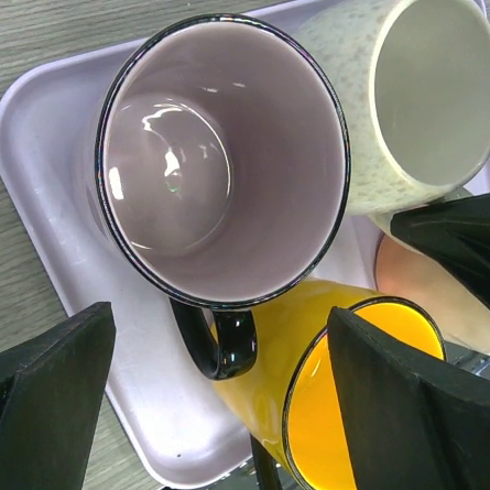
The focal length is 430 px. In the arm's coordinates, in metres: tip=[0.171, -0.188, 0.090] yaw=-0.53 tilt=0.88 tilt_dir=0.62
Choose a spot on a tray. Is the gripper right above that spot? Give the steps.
Tray: pixel (185, 435)
Going straight down, the gripper lands at: (216, 312)
Gap right in the picture: about 0.019 m (as if seen from straight overhead; perspective puts the point's pixel left of the landing spot)
Gap up in the picture: about -0.085 m
Picture right, in the arm's axes = (cos(yaw), sin(yaw)) = (cos(-0.53), sin(-0.53)) = (0.863, -0.506)
Picture up, in the arm's axes = (-sin(yaw), cos(yaw)) = (0.506, 0.863)
Move = gap right * picture right + gap up * picture up = 0.019 * (0.863, -0.506) + (-0.085) * (0.506, 0.863) = (-0.027, -0.083) m
Goal = tip + move = (0.171, -0.188) + (-0.027, -0.083) = (0.144, -0.271) m
Length of the move = sqrt((-0.027)^2 + (-0.083)^2) = 0.087 m
Lined up (within 0.02 m)? 0.087 >= 0.02, so no
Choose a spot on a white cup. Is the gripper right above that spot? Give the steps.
White cup: pixel (413, 68)
Going straight down, the gripper lands at: (216, 312)
Gap right in the picture: about 0.108 m
Gap up in the picture: about 0.105 m
Picture right, in the arm's axes = (cos(yaw), sin(yaw)) = (cos(-0.53), sin(-0.53)) = (0.863, -0.506)
Picture up, in the arm's axes = (-sin(yaw), cos(yaw)) = (0.506, 0.863)
Move = gap right * picture right + gap up * picture up = 0.108 * (0.863, -0.506) + 0.105 * (0.506, 0.863) = (0.146, 0.036) m
Goal = tip + move = (0.171, -0.188) + (0.146, 0.036) = (0.317, -0.152) m
Length of the move = sqrt(0.146^2 + 0.036^2) = 0.150 m
Lined up (within 0.02 m)? 0.150 >= 0.02, so no
